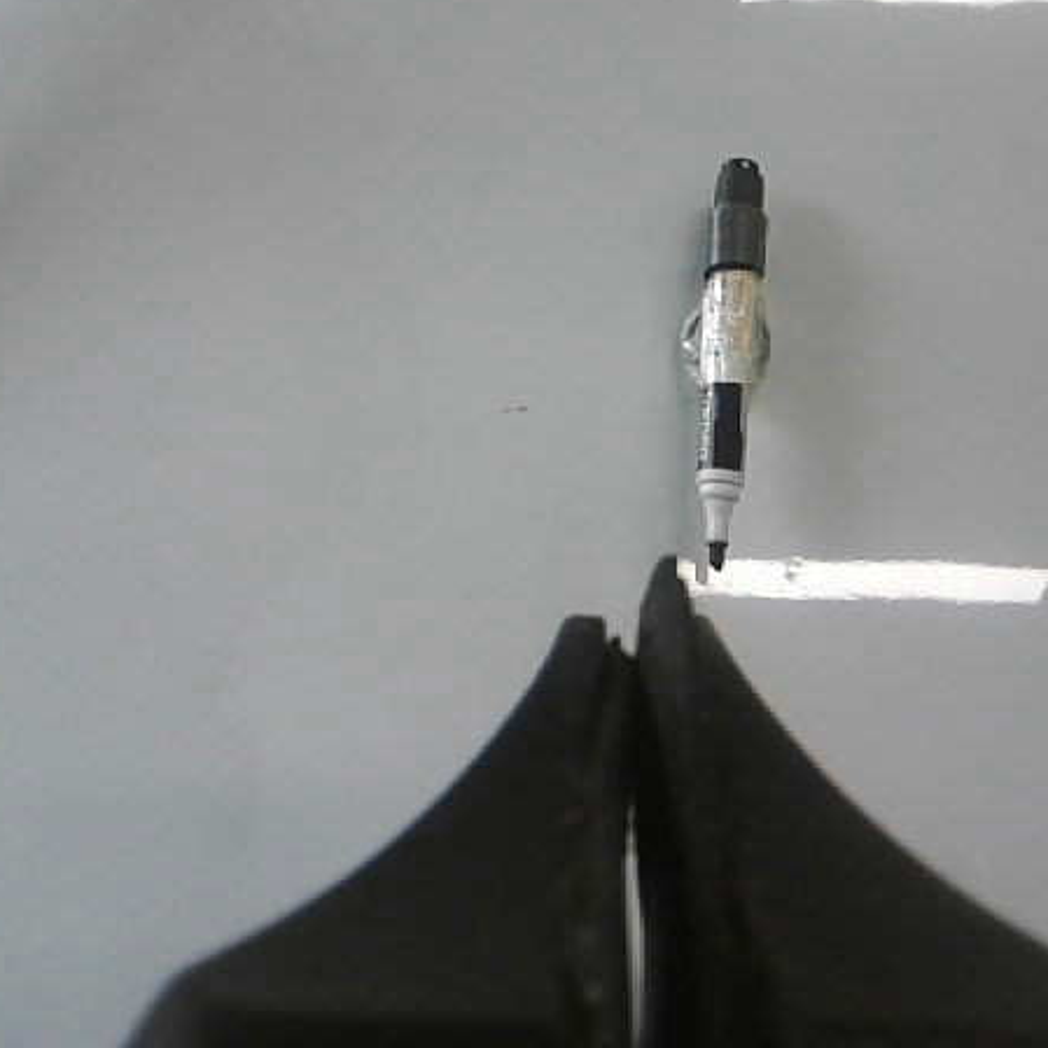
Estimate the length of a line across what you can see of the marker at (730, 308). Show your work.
Real span ≈ 12.4 cm
Edges: (730, 162), (730, 538)
Apparent span = 538 − 162 = 376 px
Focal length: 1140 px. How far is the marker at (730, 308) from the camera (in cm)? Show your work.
Distance = focal length × real span / apparent span = 1140 × 12.4 / 376 = 37.6 cm
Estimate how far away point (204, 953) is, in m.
0.336
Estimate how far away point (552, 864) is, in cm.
7.3
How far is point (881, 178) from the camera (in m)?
0.402
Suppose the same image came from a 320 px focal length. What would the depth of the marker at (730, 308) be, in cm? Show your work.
Distance = focal length × real span / apparent span = 320 × 12.4 / 376 = 10.6 cm
